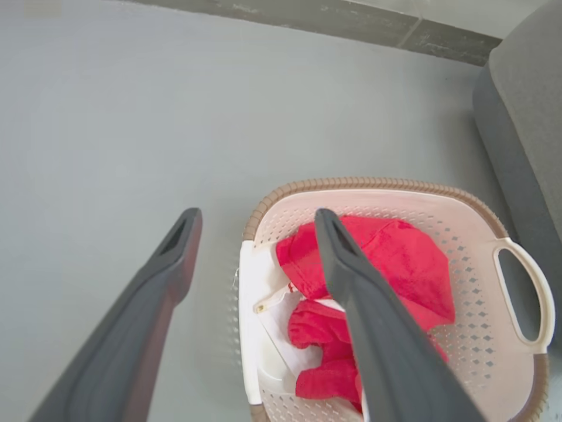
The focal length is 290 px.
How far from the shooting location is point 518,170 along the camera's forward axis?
1.405 feet

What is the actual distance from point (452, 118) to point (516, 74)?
175 mm

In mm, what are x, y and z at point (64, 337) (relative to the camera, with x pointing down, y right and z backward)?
(136, -230, -281)

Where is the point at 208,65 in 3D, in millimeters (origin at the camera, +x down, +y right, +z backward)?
(-243, -120, -460)

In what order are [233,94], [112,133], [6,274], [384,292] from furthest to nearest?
[233,94], [112,133], [6,274], [384,292]

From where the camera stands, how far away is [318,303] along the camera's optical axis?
294 mm

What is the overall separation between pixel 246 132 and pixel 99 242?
0.258m

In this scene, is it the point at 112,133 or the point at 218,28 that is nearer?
the point at 112,133

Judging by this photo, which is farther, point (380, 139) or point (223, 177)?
point (380, 139)

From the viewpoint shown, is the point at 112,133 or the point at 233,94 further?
the point at 233,94

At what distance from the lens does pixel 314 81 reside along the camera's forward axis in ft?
1.714

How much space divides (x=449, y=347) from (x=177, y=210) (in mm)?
355

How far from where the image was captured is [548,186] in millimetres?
393

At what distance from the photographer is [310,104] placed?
0.501 m

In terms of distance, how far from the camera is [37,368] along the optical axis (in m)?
0.263

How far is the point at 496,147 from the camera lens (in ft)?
1.510

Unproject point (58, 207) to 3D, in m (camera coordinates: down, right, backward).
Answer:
(-0.004, -0.271, -0.319)

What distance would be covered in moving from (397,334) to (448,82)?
2.371 feet

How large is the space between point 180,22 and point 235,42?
101mm

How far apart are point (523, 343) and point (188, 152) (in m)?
0.429

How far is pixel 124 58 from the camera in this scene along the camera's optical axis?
41.3 cm

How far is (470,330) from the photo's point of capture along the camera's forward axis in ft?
1.054

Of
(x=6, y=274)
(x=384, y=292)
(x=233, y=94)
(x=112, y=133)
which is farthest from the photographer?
(x=233, y=94)
